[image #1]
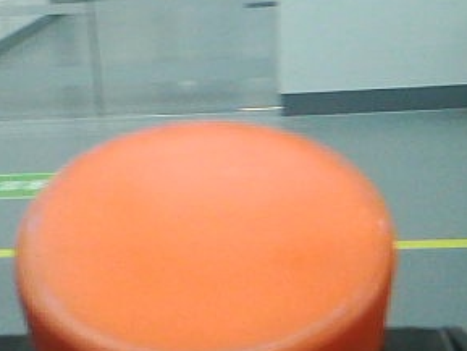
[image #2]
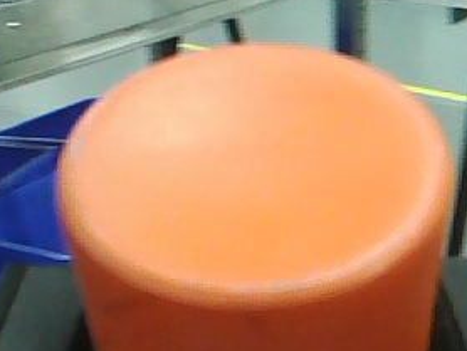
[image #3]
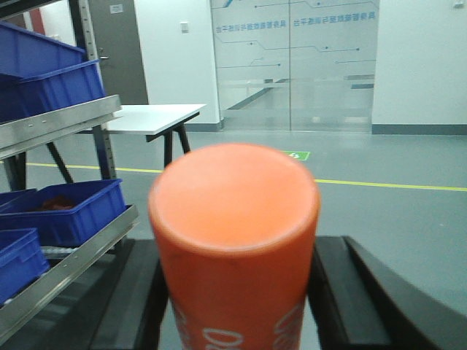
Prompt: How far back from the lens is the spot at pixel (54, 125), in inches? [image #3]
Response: 45.0 inches

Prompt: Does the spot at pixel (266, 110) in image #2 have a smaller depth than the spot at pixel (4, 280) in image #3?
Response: Yes

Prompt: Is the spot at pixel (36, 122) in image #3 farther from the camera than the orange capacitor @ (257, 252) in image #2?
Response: Yes

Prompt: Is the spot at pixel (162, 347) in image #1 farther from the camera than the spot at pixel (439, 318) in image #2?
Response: No

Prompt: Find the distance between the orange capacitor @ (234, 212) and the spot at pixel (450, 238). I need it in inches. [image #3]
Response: 94.7 inches

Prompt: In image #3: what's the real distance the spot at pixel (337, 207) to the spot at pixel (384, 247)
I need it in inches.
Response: 22.1 inches

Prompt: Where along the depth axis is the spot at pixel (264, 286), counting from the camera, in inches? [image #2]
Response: 2.9 inches

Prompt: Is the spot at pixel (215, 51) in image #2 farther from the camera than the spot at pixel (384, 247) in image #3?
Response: No

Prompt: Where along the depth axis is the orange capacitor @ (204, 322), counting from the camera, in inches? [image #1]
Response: 3.1 inches

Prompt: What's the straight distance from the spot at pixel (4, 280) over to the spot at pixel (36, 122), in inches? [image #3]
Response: 18.6 inches

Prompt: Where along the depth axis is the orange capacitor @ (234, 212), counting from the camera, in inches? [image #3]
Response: 3.2 inches

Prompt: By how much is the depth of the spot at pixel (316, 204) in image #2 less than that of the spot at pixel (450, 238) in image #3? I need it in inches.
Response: 78.9 inches

